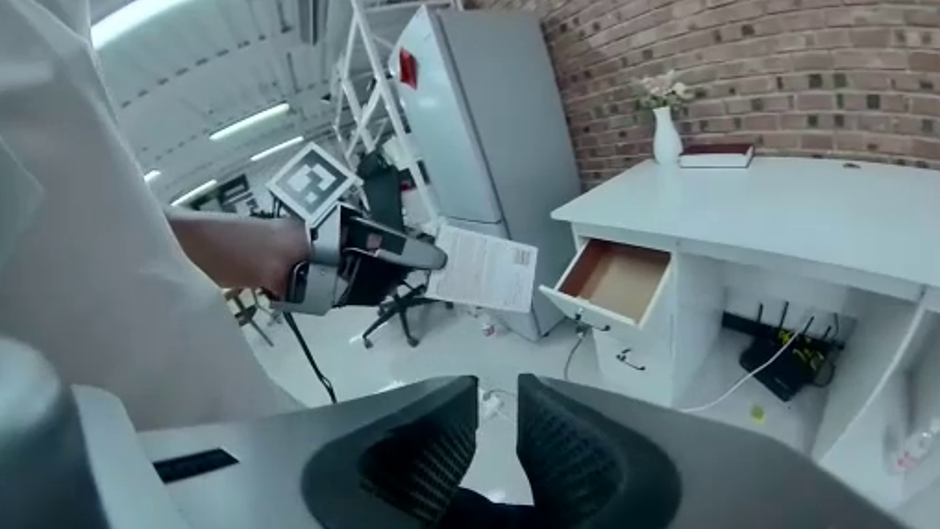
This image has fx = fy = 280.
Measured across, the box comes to 5 inches.
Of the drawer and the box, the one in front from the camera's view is the box.
